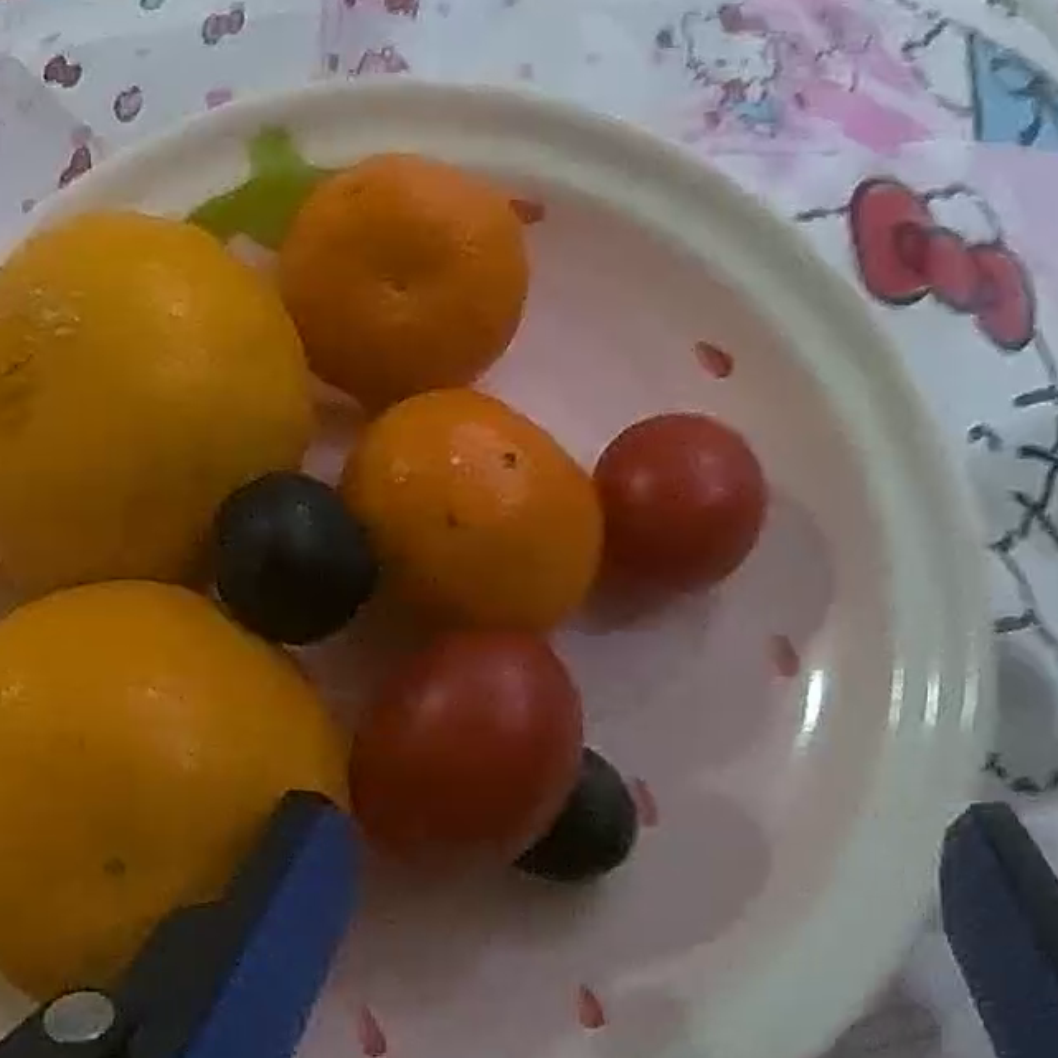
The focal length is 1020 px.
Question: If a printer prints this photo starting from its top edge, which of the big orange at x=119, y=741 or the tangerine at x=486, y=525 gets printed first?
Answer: The tangerine

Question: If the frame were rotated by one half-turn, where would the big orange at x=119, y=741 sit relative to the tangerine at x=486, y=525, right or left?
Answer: Right

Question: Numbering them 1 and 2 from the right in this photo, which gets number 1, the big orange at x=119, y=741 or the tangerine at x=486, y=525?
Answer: The tangerine

